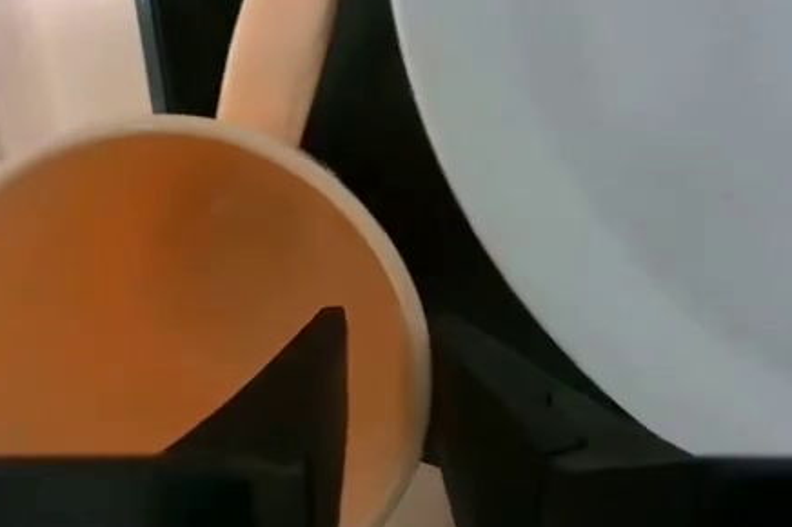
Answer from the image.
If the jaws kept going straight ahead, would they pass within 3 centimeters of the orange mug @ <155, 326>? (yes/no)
no

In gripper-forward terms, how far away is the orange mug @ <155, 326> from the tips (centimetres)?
2.9

